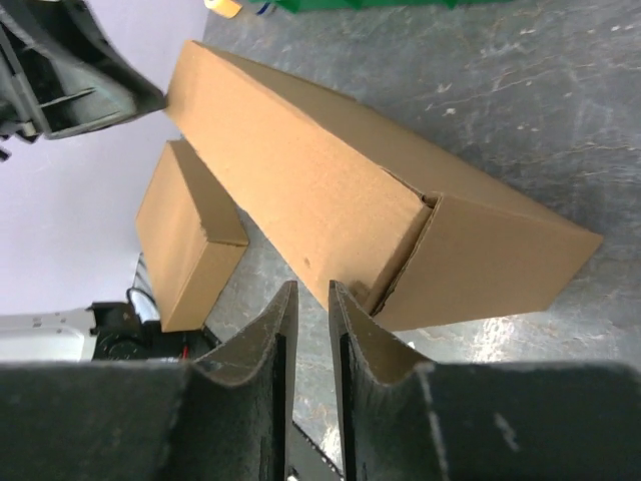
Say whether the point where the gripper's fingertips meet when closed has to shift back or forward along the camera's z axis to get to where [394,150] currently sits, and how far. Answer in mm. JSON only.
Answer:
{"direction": "forward", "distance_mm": 39}

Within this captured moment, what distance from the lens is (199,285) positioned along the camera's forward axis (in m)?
0.55

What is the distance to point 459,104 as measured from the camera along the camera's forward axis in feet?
1.08

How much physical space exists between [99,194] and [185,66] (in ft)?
2.01

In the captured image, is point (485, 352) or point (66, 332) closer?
point (485, 352)

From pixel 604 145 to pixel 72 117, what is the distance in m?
0.38

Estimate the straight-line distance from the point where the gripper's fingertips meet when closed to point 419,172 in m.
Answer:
0.06

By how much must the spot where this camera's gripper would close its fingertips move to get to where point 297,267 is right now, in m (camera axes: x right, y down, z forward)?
(-0.007, -0.007, 0.024)

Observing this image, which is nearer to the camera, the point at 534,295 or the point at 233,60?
the point at 534,295

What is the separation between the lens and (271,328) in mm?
97

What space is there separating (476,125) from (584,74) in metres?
0.08

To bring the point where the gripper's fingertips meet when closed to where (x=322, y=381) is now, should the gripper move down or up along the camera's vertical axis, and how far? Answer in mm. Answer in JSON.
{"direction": "down", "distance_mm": 130}

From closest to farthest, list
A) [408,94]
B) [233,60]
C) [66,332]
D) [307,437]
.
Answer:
[233,60], [408,94], [307,437], [66,332]

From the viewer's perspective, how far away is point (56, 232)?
2.515 feet

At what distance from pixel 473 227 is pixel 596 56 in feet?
0.66

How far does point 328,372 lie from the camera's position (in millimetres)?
408

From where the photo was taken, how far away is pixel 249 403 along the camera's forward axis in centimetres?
4.8

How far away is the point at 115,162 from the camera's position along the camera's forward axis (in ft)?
2.60

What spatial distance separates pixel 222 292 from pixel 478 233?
485 mm

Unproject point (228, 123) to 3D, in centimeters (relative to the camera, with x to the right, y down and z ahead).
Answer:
(-5.4, -7.0, 23.3)

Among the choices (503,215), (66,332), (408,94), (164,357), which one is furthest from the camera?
(164,357)

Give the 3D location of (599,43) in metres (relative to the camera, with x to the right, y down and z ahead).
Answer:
(0.186, -0.131, 0.256)

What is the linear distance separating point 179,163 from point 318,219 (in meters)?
0.51

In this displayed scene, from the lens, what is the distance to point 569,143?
0.26 m

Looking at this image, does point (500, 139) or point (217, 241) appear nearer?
point (500, 139)

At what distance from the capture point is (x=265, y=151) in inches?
7.90

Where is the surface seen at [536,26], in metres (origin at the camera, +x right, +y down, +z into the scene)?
(0.162, -0.160, 0.288)
